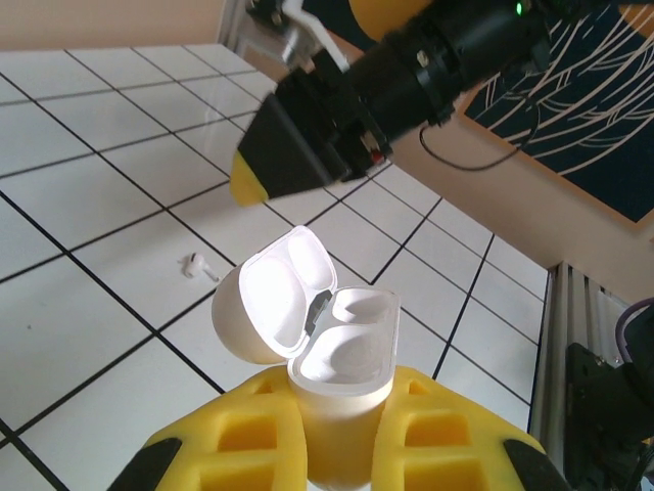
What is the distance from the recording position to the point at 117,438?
242 millimetres

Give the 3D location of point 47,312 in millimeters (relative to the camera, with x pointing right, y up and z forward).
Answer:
(-193, -45, 278)

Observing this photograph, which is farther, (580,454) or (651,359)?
(580,454)

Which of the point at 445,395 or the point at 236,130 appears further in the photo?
the point at 236,130

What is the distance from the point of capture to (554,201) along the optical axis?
0.646 metres

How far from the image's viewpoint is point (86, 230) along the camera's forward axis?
1.114ft

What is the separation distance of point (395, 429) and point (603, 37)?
66.7 cm

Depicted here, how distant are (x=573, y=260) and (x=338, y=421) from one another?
0.724 metres

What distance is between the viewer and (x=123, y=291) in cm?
31.4

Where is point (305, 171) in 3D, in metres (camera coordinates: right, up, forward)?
(-0.011, 0.042, 0.221)

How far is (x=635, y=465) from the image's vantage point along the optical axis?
385mm

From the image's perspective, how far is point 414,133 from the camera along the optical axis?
2.314 ft

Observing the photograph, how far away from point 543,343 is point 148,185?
484mm

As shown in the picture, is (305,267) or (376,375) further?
(305,267)

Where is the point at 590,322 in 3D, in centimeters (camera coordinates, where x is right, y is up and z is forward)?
(37.5, -10.6, 56.6)

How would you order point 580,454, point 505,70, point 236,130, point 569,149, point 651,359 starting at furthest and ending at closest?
point 569,149, point 236,130, point 580,454, point 651,359, point 505,70

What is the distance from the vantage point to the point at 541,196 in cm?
65.2

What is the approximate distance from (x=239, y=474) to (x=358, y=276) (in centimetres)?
38.2

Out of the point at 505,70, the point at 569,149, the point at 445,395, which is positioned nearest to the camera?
the point at 445,395

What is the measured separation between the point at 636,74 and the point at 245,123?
0.532 meters

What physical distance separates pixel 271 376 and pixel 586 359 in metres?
0.528

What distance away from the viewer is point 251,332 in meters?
0.074

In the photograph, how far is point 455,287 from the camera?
495 mm
